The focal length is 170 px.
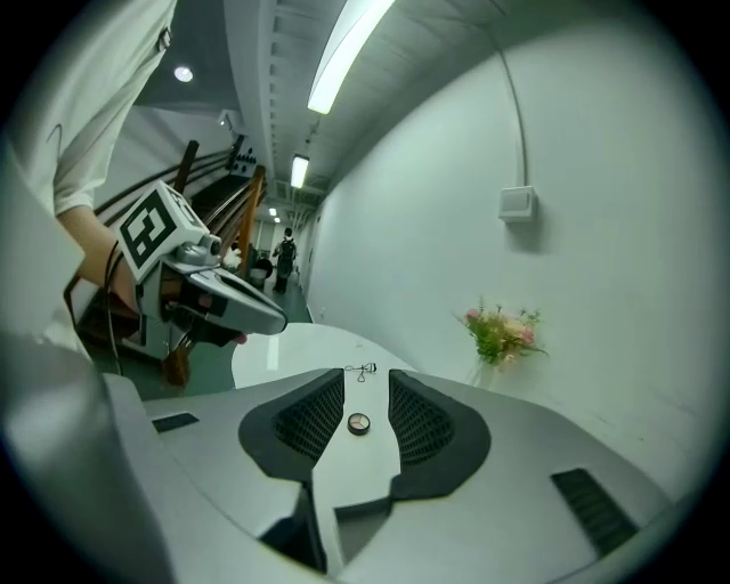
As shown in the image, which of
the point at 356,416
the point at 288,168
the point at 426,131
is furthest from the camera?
the point at 288,168

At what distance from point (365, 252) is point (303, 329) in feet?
2.198

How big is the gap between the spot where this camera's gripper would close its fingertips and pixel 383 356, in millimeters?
603

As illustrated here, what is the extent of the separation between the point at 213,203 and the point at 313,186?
2.041m

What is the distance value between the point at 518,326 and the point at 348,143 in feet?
8.903

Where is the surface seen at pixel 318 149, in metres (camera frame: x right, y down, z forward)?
(-0.726, -2.116, 2.199)

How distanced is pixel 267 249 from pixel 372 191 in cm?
377.6

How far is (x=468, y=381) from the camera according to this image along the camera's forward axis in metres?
0.328

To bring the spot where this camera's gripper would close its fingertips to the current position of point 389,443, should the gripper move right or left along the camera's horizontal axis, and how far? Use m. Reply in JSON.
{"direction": "right", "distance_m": 0.057}

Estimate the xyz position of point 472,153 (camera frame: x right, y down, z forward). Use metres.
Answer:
(0.382, -0.479, 0.466)

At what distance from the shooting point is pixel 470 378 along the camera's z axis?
32.6 centimetres

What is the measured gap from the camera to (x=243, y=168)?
2.457 meters

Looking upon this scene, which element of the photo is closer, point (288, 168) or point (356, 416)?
point (356, 416)

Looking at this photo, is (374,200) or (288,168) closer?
(374,200)

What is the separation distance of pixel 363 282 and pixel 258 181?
2905 millimetres

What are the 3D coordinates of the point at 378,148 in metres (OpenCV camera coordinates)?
(0.102, -1.168, 1.226)

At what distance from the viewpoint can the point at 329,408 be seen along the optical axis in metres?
0.086

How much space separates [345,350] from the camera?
0.647 m

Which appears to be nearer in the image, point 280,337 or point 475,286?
point 475,286

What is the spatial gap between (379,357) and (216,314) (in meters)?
0.603

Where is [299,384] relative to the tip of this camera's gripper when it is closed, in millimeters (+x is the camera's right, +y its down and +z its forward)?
(-26, -4, -30)

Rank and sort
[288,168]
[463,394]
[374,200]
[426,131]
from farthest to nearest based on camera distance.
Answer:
[288,168] > [374,200] > [426,131] > [463,394]

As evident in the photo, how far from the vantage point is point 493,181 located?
0.408 metres

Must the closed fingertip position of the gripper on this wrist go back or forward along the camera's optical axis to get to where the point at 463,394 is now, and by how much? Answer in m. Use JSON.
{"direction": "back", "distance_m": 0.038}

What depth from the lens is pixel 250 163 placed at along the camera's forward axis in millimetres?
2470

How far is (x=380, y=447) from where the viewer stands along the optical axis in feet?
0.917

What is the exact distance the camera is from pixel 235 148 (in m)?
2.086
